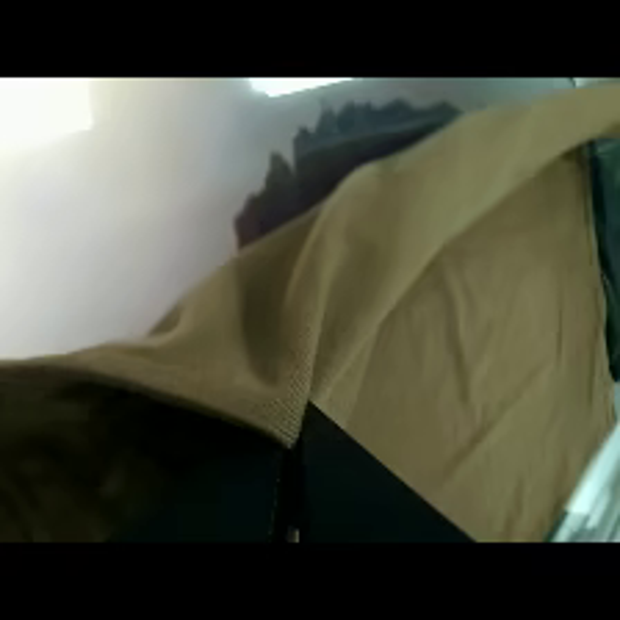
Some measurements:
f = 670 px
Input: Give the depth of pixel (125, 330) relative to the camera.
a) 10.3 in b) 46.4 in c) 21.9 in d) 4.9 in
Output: a
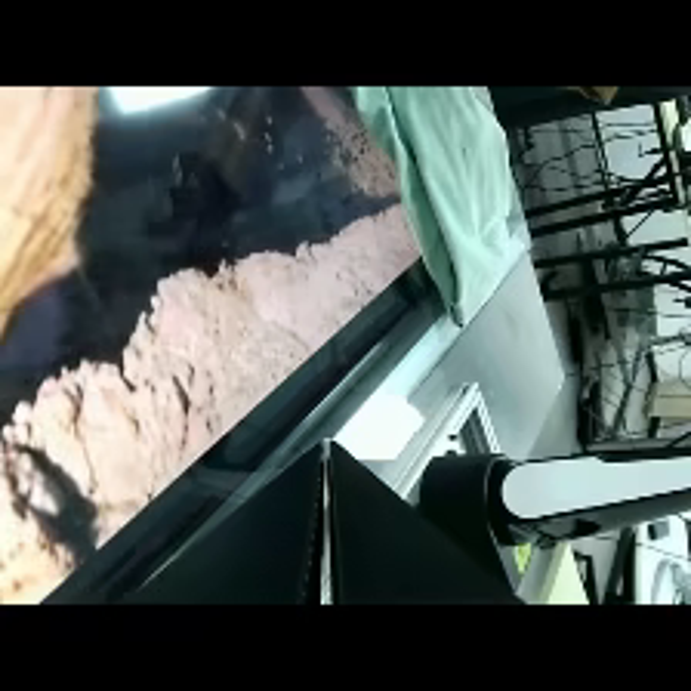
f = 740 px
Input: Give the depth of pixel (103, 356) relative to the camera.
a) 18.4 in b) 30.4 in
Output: a
